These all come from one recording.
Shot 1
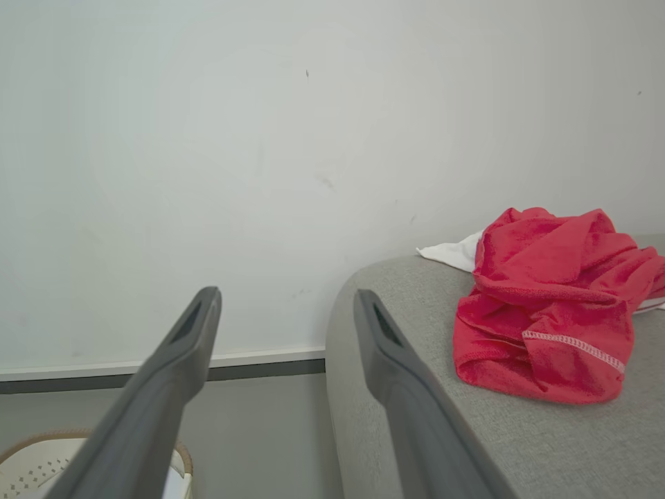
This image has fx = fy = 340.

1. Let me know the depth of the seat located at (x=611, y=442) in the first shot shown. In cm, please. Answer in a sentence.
The z-distance from the camera to the seat located at (x=611, y=442) in the first shot shown is 21.7 centimeters.
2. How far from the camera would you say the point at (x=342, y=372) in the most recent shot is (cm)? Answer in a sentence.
The point at (x=342, y=372) in the most recent shot is at a depth of 40.0 centimeters.
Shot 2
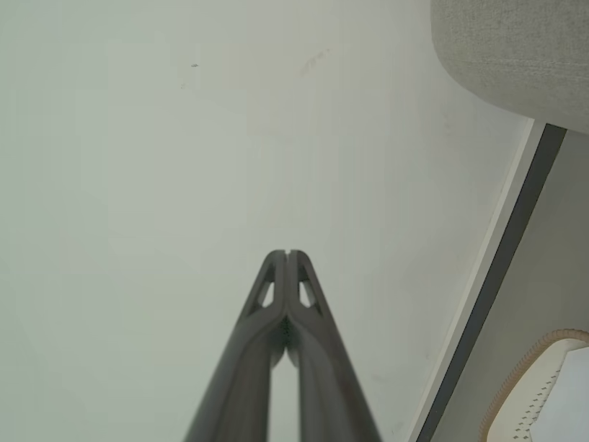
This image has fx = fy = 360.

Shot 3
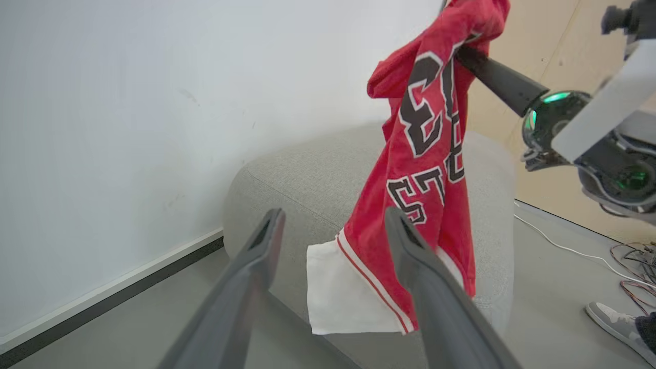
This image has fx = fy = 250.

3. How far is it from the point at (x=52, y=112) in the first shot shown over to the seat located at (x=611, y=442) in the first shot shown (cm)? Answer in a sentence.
The real-world distance between the point at (x=52, y=112) in the first shot shown and the seat located at (x=611, y=442) in the first shot shown is approximately 75.3 centimeters.
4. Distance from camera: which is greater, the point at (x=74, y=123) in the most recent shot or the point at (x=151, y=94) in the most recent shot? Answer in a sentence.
Comparing the point at (x=151, y=94) in the most recent shot and the point at (x=74, y=123) in the most recent shot, the more distant object is the point at (x=151, y=94) in the most recent shot.
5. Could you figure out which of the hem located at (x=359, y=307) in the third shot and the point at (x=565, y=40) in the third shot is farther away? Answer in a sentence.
Comparing the hem located at (x=359, y=307) in the third shot with the point at (x=565, y=40) in the third shot, the object at greater depth is the point at (x=565, y=40) in the third shot.
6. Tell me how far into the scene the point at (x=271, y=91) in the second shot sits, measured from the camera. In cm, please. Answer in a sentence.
The picture puts the point at (x=271, y=91) in the second shot at a depth of 51.6 centimeters.
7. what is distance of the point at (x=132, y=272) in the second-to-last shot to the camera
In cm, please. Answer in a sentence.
The camera sees the point at (x=132, y=272) in the second-to-last shot at a depth of 61.9 centimeters.
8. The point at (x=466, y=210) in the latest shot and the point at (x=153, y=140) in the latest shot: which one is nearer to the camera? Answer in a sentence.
In the comparison between the point at (x=466, y=210) in the latest shot and the point at (x=153, y=140) in the latest shot, the closer to the camera is the point at (x=466, y=210) in the latest shot.
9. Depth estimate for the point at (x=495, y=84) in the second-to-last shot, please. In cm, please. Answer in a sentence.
The camera sees the point at (x=495, y=84) in the second-to-last shot at a depth of 29.4 centimeters.
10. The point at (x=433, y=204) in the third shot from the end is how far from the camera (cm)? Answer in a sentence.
Looking through the camera, the point at (x=433, y=204) in the third shot from the end is about 63.6 centimeters away.
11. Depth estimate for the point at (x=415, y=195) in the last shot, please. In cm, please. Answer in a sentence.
Along the camera's viewing axis, the point at (x=415, y=195) in the last shot is 20.8 centimeters out.
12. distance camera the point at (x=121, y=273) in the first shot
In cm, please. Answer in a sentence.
Relative to the camera, the point at (x=121, y=273) in the first shot sits at a depth of 59.5 centimeters.
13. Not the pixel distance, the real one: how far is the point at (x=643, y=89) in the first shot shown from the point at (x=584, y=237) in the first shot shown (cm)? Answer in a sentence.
The point at (x=643, y=89) in the first shot shown and the point at (x=584, y=237) in the first shot shown are 47.6 centimeters apart.
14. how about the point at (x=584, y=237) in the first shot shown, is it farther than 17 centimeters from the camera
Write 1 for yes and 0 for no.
1
